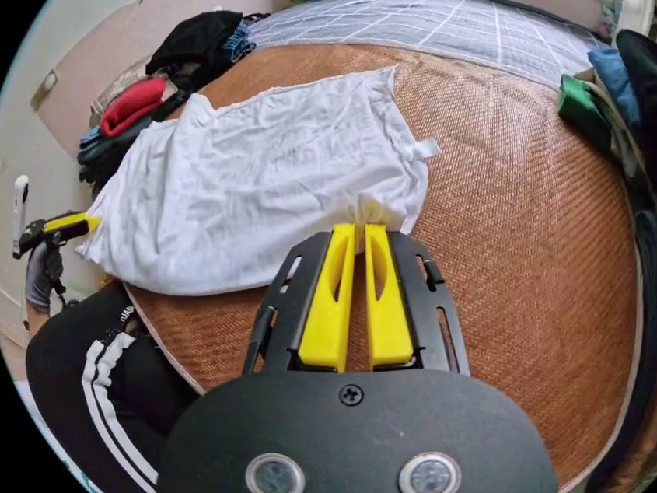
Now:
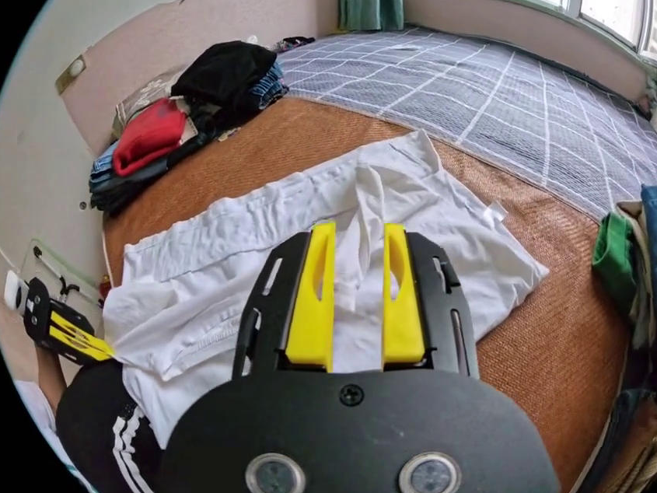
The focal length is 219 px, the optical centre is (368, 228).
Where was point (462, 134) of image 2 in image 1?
[418, 44]
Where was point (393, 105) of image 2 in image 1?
[353, 35]
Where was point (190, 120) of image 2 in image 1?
[169, 81]
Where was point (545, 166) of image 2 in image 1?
[498, 58]
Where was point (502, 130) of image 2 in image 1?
[455, 40]
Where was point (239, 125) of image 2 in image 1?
[215, 79]
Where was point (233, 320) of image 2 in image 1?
[225, 192]
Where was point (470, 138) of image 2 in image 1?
[426, 45]
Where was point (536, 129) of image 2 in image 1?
[488, 39]
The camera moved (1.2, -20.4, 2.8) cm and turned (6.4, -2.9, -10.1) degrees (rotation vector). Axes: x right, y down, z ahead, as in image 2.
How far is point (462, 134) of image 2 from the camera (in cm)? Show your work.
Match in image 1: (418, 44)
Lens distortion: too large to triangulate
Depth by eye ~ 52.7 cm
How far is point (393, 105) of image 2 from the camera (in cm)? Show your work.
Match in image 1: (353, 35)
Lens distortion: too large to triangulate
Depth by eye ~ 60.8 cm
